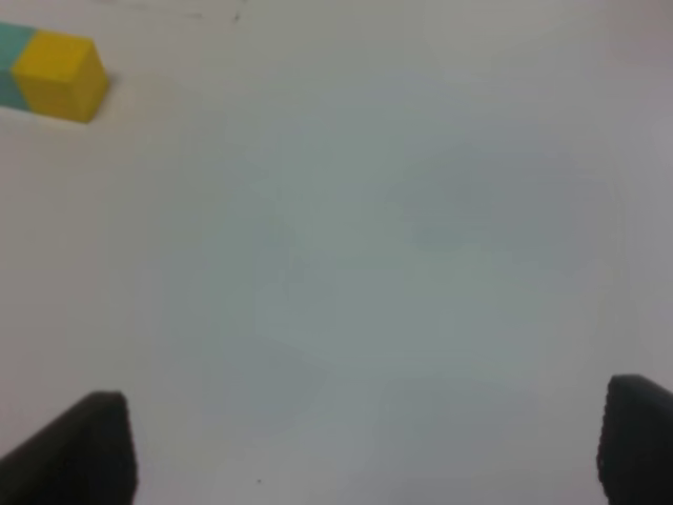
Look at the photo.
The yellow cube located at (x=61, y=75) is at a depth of 41 cm.
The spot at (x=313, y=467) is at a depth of 33 cm.
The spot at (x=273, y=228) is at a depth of 41 cm.
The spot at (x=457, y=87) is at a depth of 48 cm.
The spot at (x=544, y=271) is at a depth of 40 cm.
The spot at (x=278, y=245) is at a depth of 40 cm.
